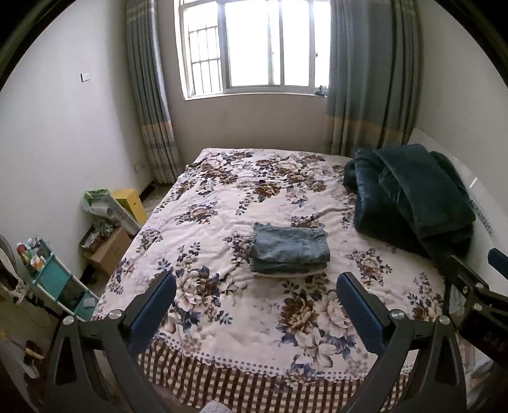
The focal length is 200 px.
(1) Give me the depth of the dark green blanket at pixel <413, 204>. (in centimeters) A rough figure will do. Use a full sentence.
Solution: Looking through the camera, the dark green blanket at pixel <413, 204> is about 75 centimeters away.
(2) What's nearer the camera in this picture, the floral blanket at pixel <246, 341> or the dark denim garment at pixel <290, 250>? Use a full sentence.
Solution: In the comparison between the floral blanket at pixel <246, 341> and the dark denim garment at pixel <290, 250>, the closer to the camera is the floral blanket.
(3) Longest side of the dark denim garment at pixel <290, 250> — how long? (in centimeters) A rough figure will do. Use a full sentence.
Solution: Physically, the dark denim garment at pixel <290, 250> is about 31 centimeters in length.
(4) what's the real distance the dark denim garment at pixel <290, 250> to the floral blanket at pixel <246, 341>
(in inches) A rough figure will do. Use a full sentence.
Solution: The Euclidean distance from the dark denim garment at pixel <290, 250> to the floral blanket at pixel <246, 341> measures 16 inches.
